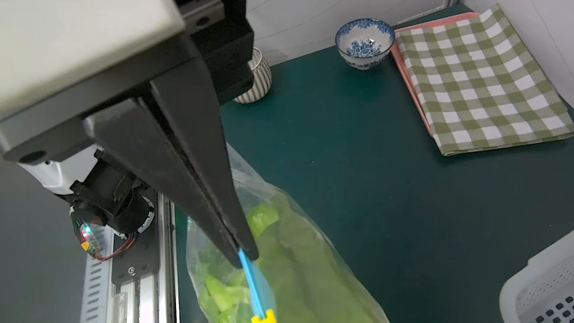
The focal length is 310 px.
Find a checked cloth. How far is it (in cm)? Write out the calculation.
Location: (490, 103)
Edges: (417, 100), (541, 69)
Apparent size = √((541 - 417)² + (100 - 69)²) = 128 px
Real size ≈ 23.7 cm
Distance = focal length × real size / apparent size = 310 × 23.7 / 128 = 57.4 cm
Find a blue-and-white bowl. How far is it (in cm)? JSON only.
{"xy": [366, 37], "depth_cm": 66.9}
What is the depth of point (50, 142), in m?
0.10
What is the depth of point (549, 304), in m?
0.40
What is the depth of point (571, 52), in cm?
54.1
